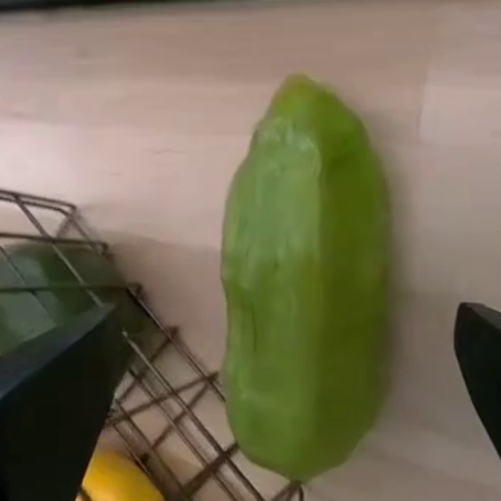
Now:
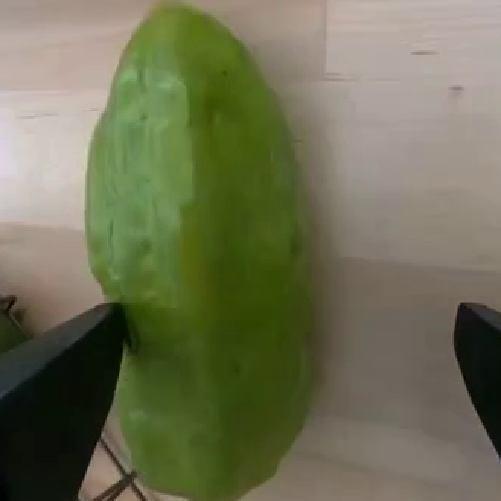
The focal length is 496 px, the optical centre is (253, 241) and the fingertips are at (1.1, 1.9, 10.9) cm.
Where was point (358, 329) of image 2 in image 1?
[425, 348]
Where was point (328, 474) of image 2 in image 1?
[390, 470]
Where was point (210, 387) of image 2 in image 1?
[311, 380]
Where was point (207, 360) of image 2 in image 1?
[312, 359]
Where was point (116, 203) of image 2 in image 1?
[253, 231]
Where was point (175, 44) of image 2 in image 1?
[310, 116]
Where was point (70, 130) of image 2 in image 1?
[194, 165]
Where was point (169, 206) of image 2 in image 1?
[299, 237]
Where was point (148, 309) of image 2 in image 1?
[272, 314]
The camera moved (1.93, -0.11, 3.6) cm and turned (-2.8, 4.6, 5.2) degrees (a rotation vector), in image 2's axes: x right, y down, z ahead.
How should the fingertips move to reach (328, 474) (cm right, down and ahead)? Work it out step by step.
Same point in image 1: (390, 470)
Lens distortion: small
Without the rotation = (390, 470) rotated by (2.8, -4.6, -5.2) degrees = (364, 426)
Shift in y = 426 - 474 = -48 px
Pixels from centre = 426 - 241 = 185 px
Depth = (focal length * move down - pixels from centre * move ahead) / shift = (496 * (-0.11) - 185 * 3.6) / (-48) = (-54.56 - 666) / (-48) = -720.56 / (-48) = 15.0 cm
Right of the camera = (x - centre x) * depth / focal length = (328 - 253) * 15.0 / 496 = 2.3 cm
Down from the camera = (y - centre y) * depth / focal length = (474 - 241) * 15.0 / 496 = 7.0 cm
Offset = (right, down, depth) - fingertips = (2.3, 7.0, 15.0) - (1.1, 1.9, 10.9) = (1.2, 5.1, 4.1) cm
Would the fingertips close on that exact spot? no
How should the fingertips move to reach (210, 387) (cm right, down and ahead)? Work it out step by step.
Same point in image 1: (311, 380)
Lens distortion: small
Without the rotation = (311, 380) rotated by (2.8, -4.6, -5.2) degrees = (282, 349)
Shift in x = 282 - 210 = 72 px
Pixels from centre = 282 - 253 = 29 px
Depth = (focal length * move right - pixels from centre * move ahead) / shift = (496 * 1.93 - 29 * 3.6) / 72 = (957.28 - 104.4) / 72 = 852.88 / 72 = 11.8 cm
Right of the camera = (x - centre x) * depth / focal length = (210 - 253) * 11.8 / 496 = -1.0 cm
Down from the camera = (y - centre y) * depth / focal length = (387 - 241) * 11.8 / 496 = 3.5 cm
Offset = (right, down, depth) - fingertips = (-1.0, 3.5, 11.8) - (1.1, 1.9, 10.9) = (-2.1, 1.6, 0.9) cm
Would the fingertips close on that exact spot? no
